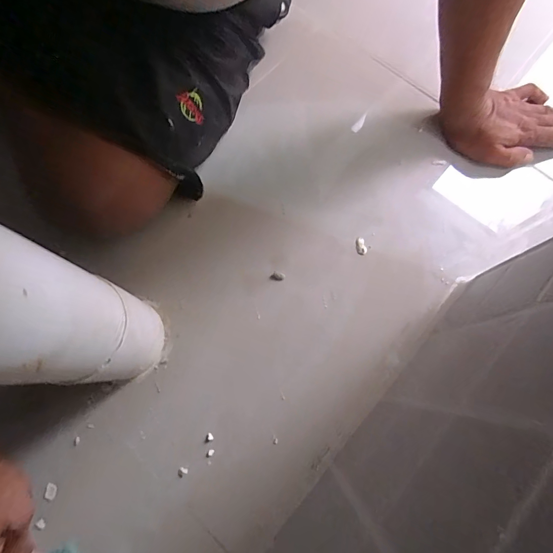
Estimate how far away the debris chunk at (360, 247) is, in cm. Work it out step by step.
Opposite edges: (357, 238), (364, 255)
Actual size ≈ 2.4 cm
Size in the image = √((364 - 357)² + (255 - 238)²) = 18 px
Focal length ≈ 350 px
Distance = focal length · actual size / size in the image = 350 · 2.4 / 18 = 46.7 cm
